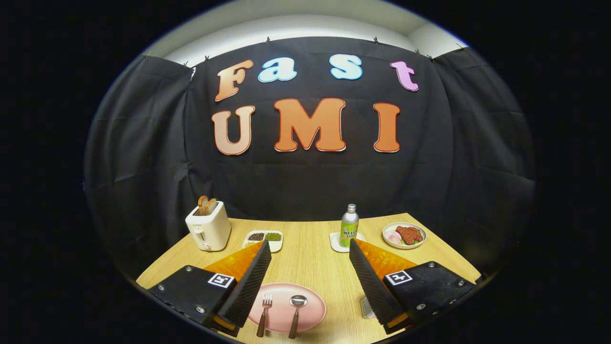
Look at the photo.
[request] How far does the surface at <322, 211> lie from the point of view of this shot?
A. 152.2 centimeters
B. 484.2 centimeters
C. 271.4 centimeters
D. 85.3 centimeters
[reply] D. 85.3 centimeters
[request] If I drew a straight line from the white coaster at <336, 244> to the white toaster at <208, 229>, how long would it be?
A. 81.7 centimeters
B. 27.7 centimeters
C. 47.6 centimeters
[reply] C. 47.6 centimeters
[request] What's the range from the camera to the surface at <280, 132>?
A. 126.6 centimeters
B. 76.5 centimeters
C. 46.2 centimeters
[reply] B. 76.5 centimeters
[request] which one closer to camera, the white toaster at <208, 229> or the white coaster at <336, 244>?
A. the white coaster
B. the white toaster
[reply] B. the white toaster
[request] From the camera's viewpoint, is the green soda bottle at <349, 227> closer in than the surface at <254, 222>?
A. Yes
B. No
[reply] A. Yes
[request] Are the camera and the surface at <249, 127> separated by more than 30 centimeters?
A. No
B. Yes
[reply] B. Yes
